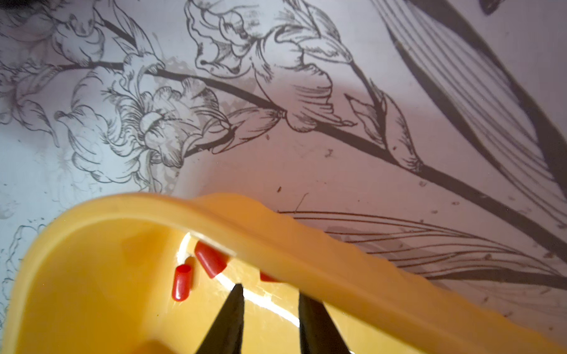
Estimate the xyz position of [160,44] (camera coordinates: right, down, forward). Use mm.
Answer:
(-69, -69, 113)

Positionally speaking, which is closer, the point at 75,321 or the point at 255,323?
the point at 75,321

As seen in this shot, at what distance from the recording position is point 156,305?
12.3 centimetres

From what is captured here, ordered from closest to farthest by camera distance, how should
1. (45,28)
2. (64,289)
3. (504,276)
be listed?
(64,289) → (504,276) → (45,28)

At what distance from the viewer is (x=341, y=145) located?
0.106 m

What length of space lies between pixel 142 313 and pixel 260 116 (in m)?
0.126

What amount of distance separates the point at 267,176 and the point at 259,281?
0.054 meters

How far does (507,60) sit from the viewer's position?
0.093 m

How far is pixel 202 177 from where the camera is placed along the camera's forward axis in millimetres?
118

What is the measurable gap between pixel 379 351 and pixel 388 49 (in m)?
0.137

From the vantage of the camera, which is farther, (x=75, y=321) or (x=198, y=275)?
(x=198, y=275)

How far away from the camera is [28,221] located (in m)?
0.140

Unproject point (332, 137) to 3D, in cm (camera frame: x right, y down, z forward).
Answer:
(2.4, -1.8, 10.6)

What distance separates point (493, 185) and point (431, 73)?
0.177 ft

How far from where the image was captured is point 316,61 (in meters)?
0.103

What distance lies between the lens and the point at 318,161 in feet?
0.355

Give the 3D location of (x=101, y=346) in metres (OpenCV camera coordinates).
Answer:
(-0.088, 0.076, 0.097)

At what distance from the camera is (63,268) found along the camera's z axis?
0.063 metres

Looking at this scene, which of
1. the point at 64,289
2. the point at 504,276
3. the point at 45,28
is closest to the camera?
the point at 64,289

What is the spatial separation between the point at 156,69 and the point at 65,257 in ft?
0.318

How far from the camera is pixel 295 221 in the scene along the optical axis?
11.3 cm

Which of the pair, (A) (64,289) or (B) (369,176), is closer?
(A) (64,289)

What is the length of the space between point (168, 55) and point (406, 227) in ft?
0.492
